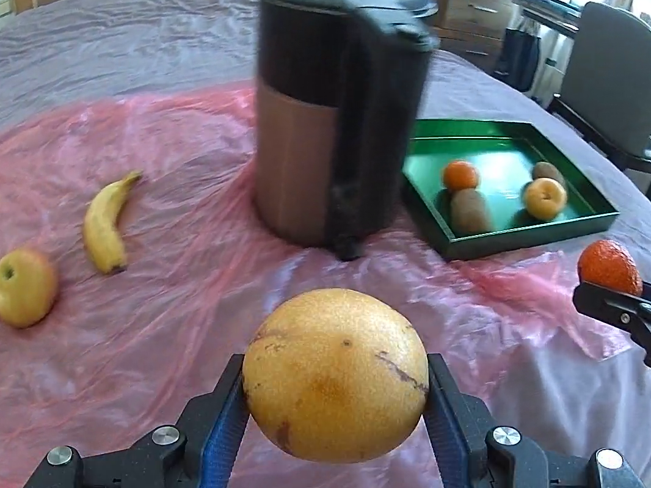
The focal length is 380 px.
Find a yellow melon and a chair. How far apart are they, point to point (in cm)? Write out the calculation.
Yellow melon: pixel (334, 375), depth ≈ 8.4 cm
Chair: pixel (615, 68), depth ≈ 82.1 cm
Offset in the image plane ≈ 112.5 cm
Depth offset = 82.1 − 8.4 = 73.7 cm
Distance = √(offset in the image plane² + depth offset²) = √(112.5² + 73.7²) = 134.5 cm
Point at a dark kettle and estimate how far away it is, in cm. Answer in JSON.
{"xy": [341, 111], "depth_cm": 24.0}
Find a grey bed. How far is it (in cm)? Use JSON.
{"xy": [136, 38], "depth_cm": 75.2}
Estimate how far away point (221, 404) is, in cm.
8.5
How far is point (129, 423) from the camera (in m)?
0.215
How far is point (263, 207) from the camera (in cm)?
36.6
